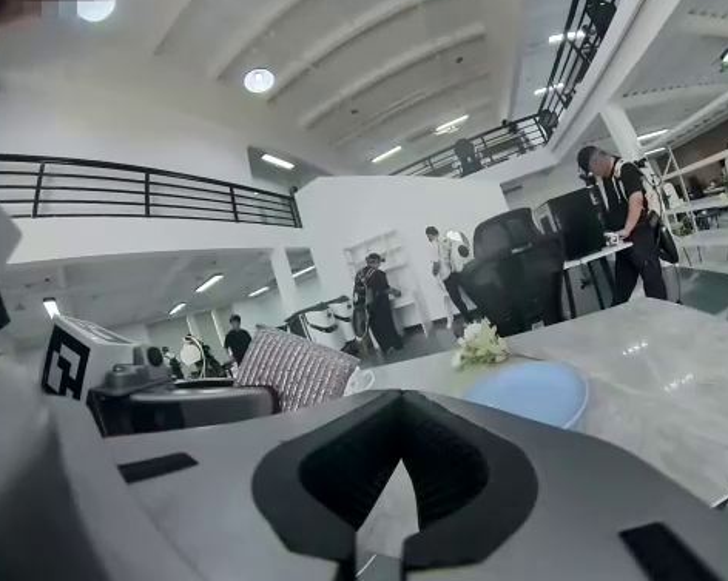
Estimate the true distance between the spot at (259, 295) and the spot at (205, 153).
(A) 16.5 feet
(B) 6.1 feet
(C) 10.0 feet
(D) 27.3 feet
C
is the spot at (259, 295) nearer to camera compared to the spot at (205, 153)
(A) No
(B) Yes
A
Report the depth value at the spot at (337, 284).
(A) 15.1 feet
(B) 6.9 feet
A
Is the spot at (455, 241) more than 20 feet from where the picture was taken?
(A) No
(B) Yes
A
